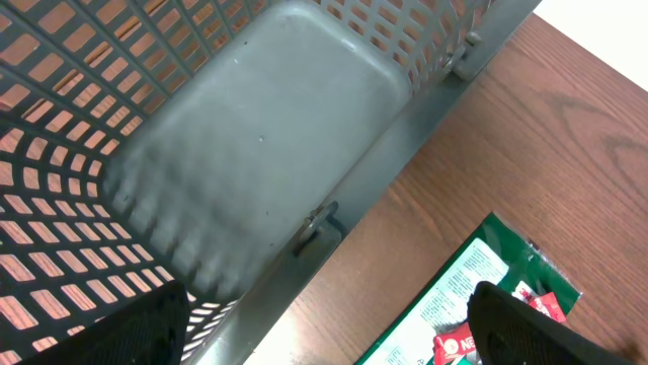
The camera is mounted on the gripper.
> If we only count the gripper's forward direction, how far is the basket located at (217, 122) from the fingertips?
about 0.340 meters
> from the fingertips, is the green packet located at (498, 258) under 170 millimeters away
no
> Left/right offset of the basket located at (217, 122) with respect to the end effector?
left by 0.140 meters
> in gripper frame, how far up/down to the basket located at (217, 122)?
down by 0.042 meters
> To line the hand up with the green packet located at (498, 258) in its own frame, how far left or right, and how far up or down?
right by 0.210 meters and down by 0.185 meters
